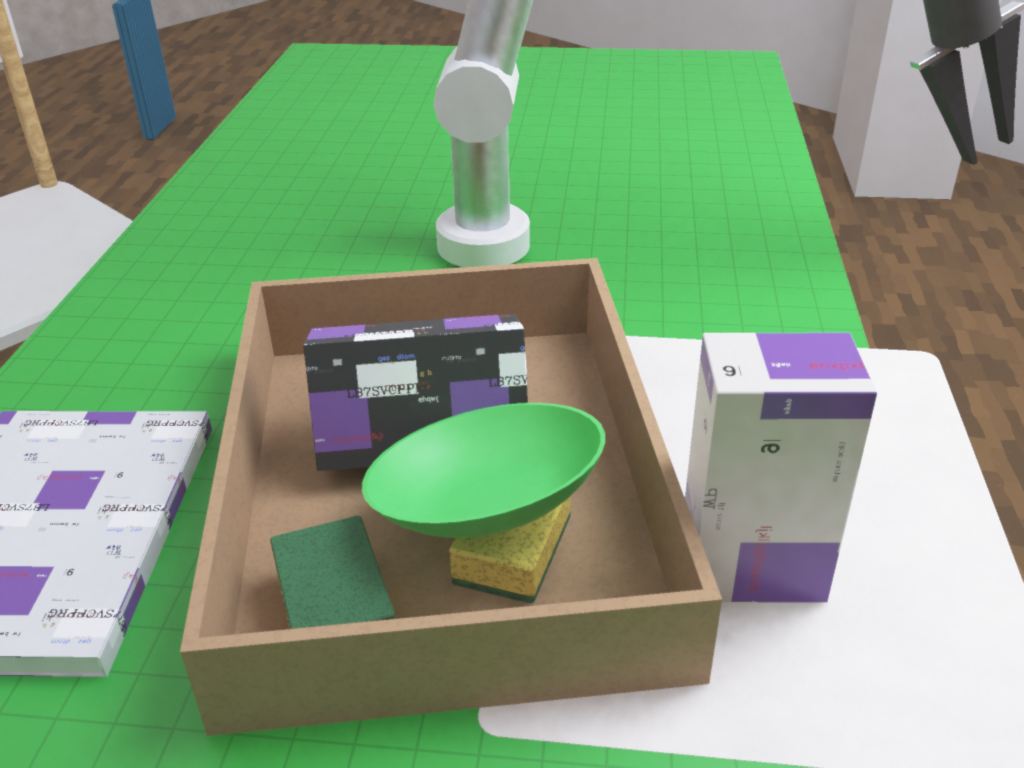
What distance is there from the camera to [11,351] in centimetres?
215.4

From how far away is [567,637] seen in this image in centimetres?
57.9

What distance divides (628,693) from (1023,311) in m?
1.937

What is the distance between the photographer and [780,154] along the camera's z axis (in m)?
1.256

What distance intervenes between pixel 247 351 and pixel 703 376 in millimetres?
363

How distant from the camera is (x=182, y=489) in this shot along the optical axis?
762mm

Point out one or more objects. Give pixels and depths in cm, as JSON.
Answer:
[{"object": "book", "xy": [84, 528], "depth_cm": 71.1}, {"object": "bowl", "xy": [485, 469], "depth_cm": 72.4}]

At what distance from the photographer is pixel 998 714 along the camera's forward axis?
597 mm

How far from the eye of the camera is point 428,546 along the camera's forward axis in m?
0.713

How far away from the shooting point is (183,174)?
4.067ft

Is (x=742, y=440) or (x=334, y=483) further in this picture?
(x=334, y=483)

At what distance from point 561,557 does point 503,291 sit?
283 mm

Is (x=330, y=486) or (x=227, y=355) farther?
(x=227, y=355)

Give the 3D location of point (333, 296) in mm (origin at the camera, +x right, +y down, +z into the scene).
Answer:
(-154, -76, 881)

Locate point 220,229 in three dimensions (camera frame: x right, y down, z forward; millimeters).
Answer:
(-321, -170, 1119)

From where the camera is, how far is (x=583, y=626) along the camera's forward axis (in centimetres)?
57.5

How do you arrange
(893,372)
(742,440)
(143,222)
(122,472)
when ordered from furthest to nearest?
(143,222), (893,372), (122,472), (742,440)

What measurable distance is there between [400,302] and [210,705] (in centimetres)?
40.9
